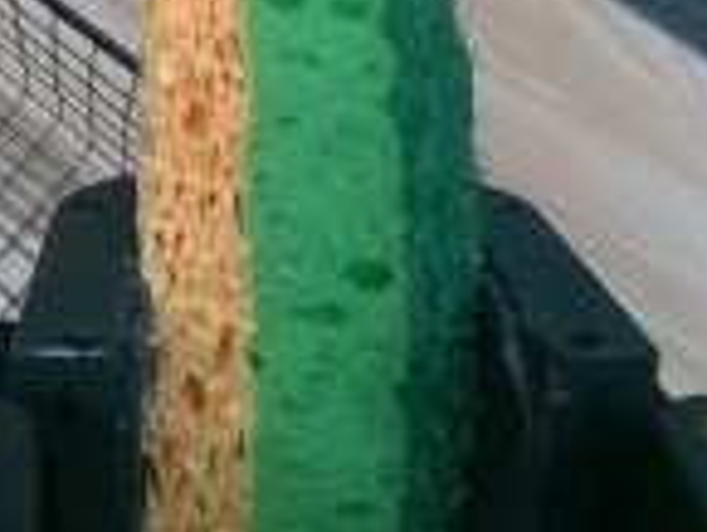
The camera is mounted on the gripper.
> Let me know whether the spot at pixel (280, 446) is farther from the camera than 50 mm.
yes
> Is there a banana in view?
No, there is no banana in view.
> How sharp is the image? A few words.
Slightly blurry, low resolution
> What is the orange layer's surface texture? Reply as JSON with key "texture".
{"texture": "porous, with many small holes"}
